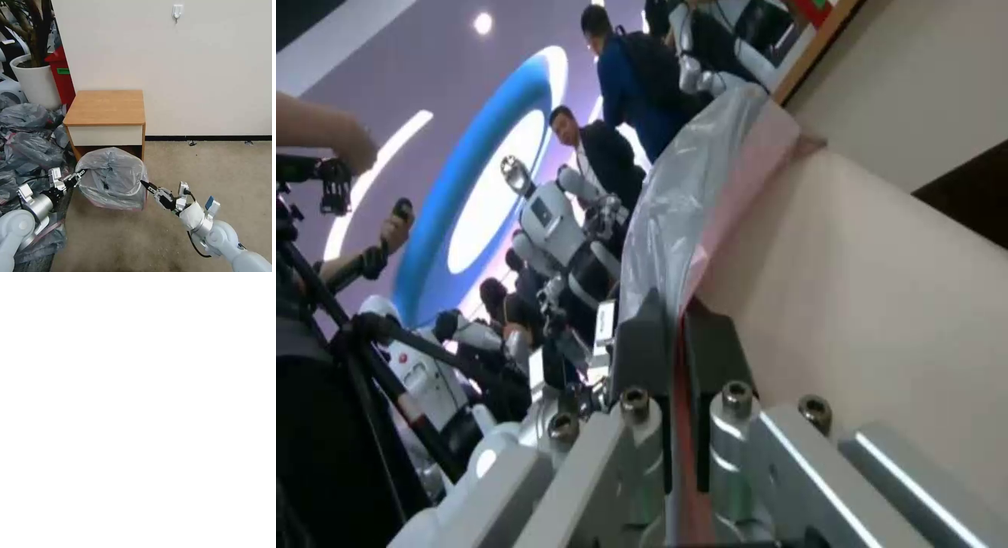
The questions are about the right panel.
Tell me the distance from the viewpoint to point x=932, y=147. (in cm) 36.7 centimeters.
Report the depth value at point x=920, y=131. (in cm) That's 36.7 centimeters.
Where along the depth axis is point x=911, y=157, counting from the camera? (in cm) That's 38.7 centimeters.
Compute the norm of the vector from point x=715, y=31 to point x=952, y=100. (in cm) About 189.3 centimeters, straight-line.
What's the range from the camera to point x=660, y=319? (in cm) Looks like 11.9 centimeters.
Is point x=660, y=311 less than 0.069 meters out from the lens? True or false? False
